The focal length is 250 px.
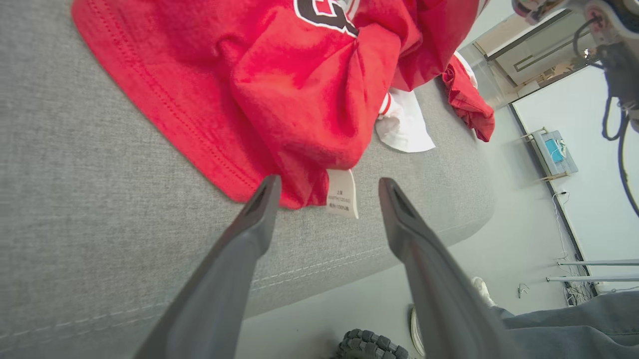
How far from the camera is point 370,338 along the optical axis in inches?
17.00

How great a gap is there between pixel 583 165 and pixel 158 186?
397.9 cm

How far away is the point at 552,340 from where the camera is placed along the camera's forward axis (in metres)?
0.535

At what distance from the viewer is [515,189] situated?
2.045 m

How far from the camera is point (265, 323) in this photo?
434 millimetres

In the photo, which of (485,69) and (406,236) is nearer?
(406,236)

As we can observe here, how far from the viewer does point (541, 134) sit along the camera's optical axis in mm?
2878

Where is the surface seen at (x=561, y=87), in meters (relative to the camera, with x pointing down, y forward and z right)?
(-1.043, 2.804, 2.963)

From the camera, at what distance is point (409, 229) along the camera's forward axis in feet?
0.249

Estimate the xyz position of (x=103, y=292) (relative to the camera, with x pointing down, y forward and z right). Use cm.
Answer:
(5.4, 10.4, -9.7)

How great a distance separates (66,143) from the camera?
9.9cm

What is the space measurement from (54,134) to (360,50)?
17.2 centimetres

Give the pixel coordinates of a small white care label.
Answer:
[342, 197]

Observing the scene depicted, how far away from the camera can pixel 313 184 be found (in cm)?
16.0

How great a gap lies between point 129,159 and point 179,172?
0.023 meters

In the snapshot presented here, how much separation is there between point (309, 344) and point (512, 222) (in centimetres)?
183.2

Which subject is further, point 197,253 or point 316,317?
point 316,317

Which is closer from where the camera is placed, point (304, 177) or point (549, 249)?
point (304, 177)
